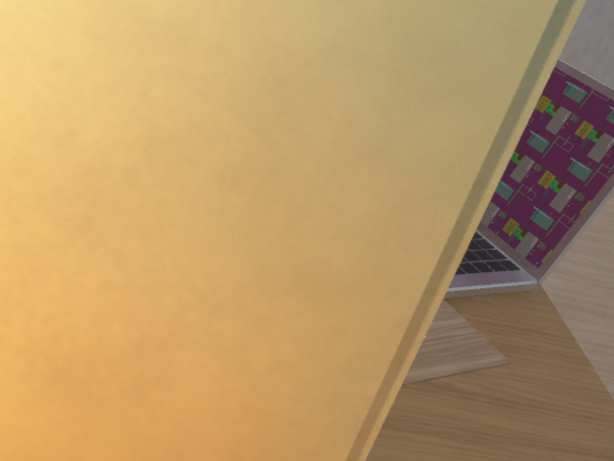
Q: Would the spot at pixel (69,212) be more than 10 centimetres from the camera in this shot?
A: yep
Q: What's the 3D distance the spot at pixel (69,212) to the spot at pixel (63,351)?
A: approx. 5.3 centimetres
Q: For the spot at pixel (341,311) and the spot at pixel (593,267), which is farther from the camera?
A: the spot at pixel (593,267)
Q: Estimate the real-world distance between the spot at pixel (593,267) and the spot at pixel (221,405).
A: approx. 267.1 centimetres
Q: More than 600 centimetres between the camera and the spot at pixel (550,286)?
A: nope
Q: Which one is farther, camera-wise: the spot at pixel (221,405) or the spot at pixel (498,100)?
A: the spot at pixel (221,405)
